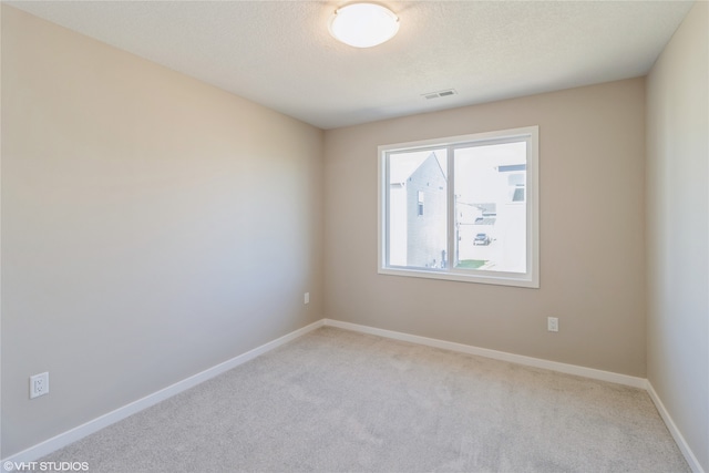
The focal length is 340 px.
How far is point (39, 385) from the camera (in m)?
1.826
